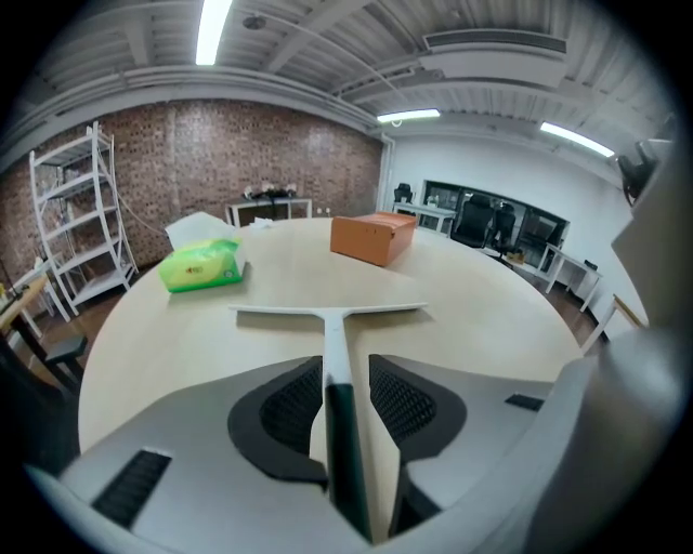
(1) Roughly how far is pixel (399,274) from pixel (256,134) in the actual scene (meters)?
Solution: 3.262 meters
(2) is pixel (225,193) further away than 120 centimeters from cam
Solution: yes
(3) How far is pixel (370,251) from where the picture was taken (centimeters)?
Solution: 36.5 centimeters
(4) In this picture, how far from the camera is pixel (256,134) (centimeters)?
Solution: 200.1 centimeters
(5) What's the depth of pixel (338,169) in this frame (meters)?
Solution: 3.447 meters
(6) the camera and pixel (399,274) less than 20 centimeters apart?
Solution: no
